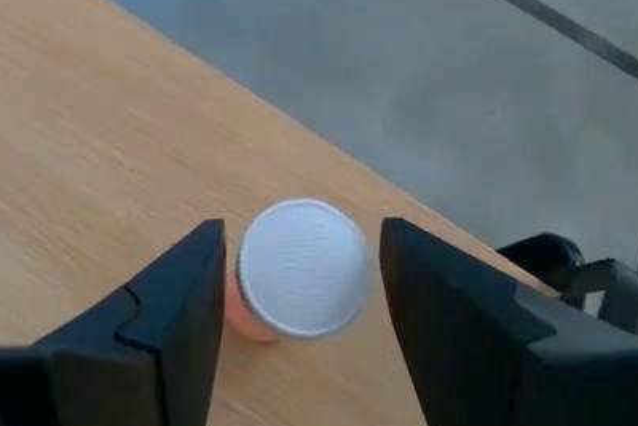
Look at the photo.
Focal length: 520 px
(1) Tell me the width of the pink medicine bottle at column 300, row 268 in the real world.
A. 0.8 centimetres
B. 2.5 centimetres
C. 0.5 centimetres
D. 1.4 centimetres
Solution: B
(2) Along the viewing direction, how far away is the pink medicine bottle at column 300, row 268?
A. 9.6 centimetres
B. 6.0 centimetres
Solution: A
